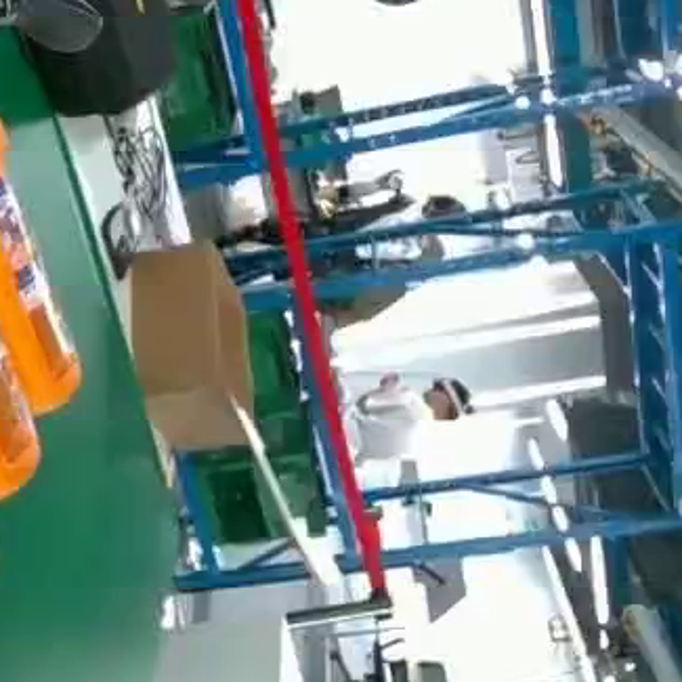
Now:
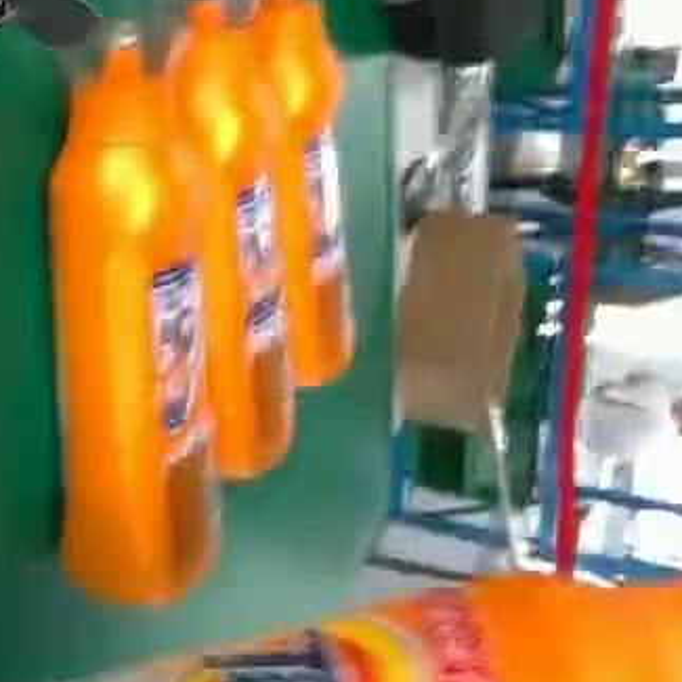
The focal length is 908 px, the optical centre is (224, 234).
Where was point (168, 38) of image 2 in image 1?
out of view
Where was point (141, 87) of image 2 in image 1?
out of view
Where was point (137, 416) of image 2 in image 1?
out of view
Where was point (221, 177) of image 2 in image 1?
out of view
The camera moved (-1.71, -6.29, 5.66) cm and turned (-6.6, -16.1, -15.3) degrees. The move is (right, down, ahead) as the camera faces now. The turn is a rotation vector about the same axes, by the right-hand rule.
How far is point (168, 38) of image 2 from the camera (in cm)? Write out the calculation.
Same point in image 1: out of view, so can't triangulate
Depth by eye: about 46.1 cm
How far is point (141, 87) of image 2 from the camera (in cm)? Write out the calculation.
Same point in image 1: out of view, so can't triangulate
Depth by eye: about 40.7 cm
